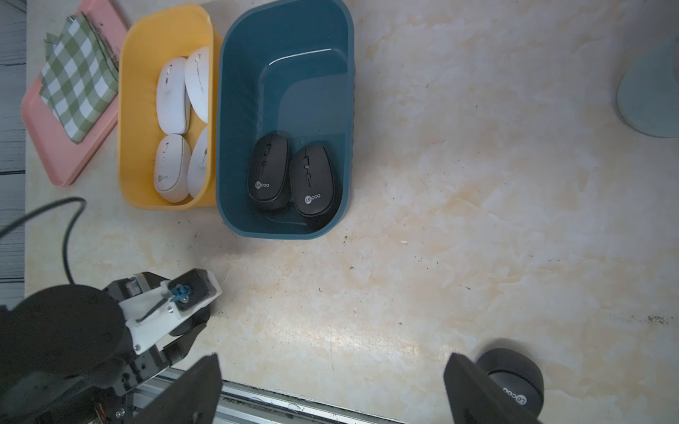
> When the black mouse located at <317, 192> is spotted after the white mouse located at <173, 106> during a straight side-to-side glance across the photo, toward which side, right or left, is the glance moving?
Right.
> Going to the white mouse located at <173, 106> after the black mouse located at <317, 192>, would the gripper head right or left?
Left.
> Hooking the yellow box located at <166, 36> and towing it leftward across the picture would take it which way, away from the centre or toward the centre?
Away from the centre.
